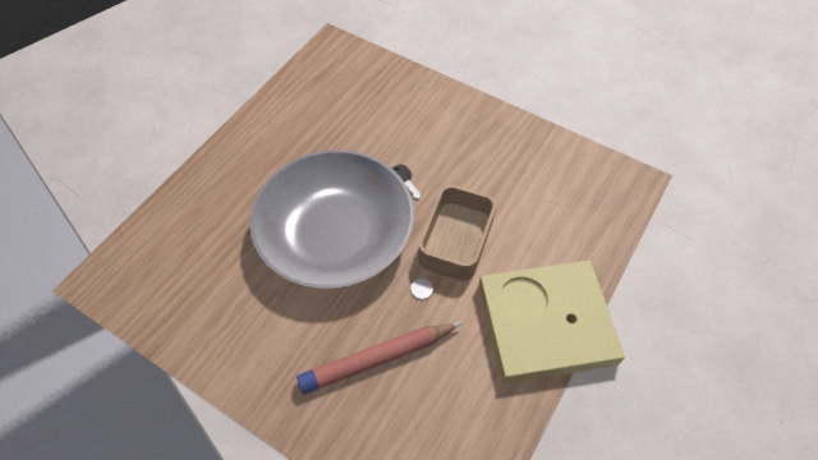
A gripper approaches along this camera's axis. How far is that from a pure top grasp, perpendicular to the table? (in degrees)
31 deg

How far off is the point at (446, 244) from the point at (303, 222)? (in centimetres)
13 centimetres

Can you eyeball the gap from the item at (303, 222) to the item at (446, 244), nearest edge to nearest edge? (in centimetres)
1 centimetre

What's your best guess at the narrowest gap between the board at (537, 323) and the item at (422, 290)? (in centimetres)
4 centimetres

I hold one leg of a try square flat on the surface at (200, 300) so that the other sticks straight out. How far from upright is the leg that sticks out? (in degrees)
0 deg

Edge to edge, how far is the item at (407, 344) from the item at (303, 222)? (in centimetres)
5 centimetres

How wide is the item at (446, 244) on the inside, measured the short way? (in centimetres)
5 centimetres

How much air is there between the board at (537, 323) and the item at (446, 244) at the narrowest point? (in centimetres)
1 centimetre

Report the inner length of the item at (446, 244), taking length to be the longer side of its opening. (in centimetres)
7 centimetres

